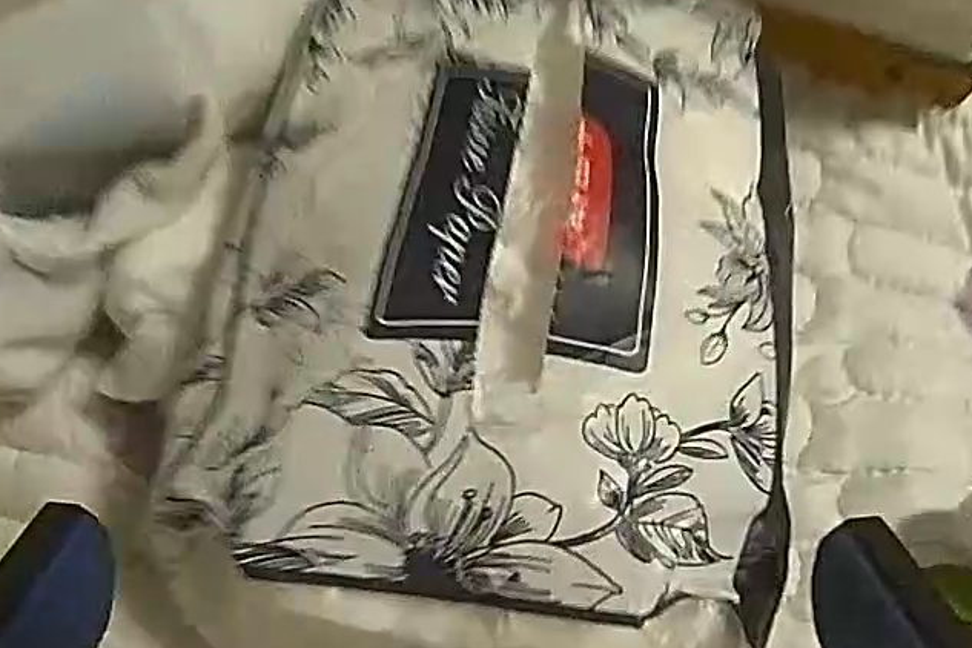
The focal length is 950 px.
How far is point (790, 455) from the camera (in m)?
0.16
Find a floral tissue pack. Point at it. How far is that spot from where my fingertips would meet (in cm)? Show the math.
Where the fingertips would meet: at (472, 516), depth ≈ 12.9 cm
Floral tissue pack: at (479, 413), depth ≈ 11.3 cm
Forward = object depth - fingertip depth = 11.3 - 12.9 = -1.6 cm
Right of the fingertips ≈ 0.1 cm
Down from the fingertips ≈ -1.7 cm
Straight-line distance = √(forward² + right² + down²) = √((-1.6)² + 0.1² + (-1.7)²) = 2.3 cm
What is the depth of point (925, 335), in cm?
17.7
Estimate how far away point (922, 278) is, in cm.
18.2
